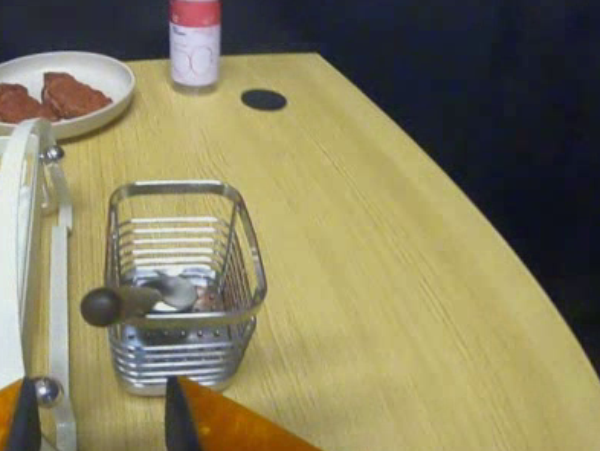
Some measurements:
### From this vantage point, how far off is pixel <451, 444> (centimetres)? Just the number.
25.7

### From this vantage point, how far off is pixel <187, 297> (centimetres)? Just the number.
26.5

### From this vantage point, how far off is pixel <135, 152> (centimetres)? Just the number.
44.1

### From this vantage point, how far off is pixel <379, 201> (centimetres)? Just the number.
43.4

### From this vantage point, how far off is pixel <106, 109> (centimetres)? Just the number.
45.2

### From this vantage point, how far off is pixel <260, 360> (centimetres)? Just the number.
28.2

